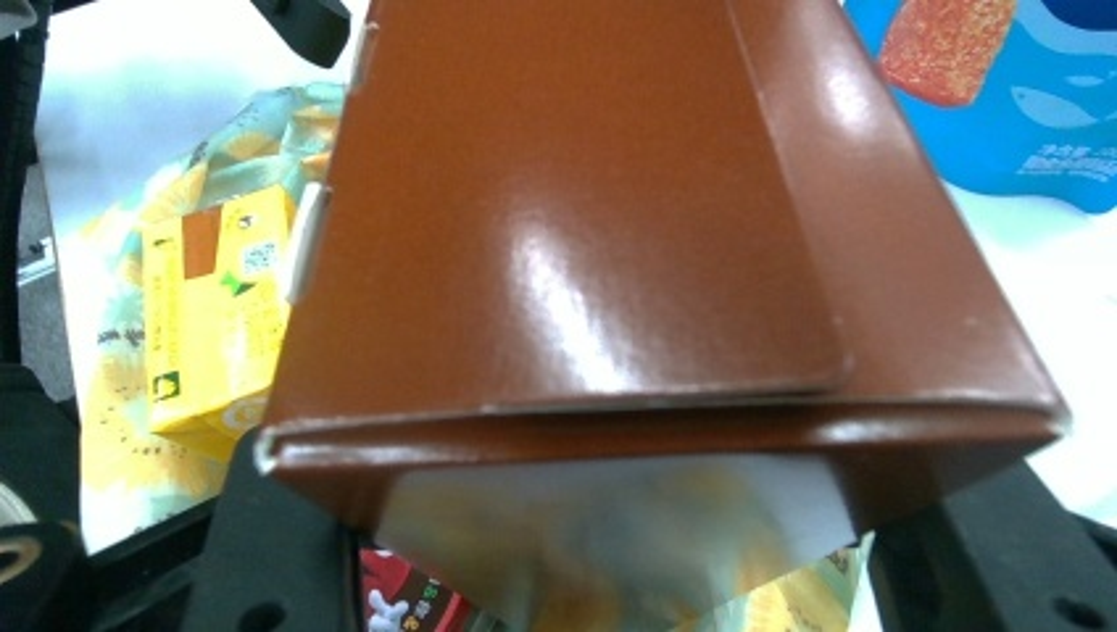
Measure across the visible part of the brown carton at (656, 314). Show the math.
True span ≈ 6.6 cm
Edges: (293, 314), (1012, 314)
Span in the image = 1012 − 293 = 719 px
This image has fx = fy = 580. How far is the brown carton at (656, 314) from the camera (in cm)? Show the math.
Distance = focal length × true span ÷ span in the image = 580 × 6.6 ÷ 719 = 5.3 cm
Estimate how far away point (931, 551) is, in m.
0.067
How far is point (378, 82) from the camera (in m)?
0.070
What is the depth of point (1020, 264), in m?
0.256
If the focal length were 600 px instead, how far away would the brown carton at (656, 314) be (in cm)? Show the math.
Distance = focal length × true span ÷ span in the image = 600 × 6.6 ÷ 719 = 5.5 cm
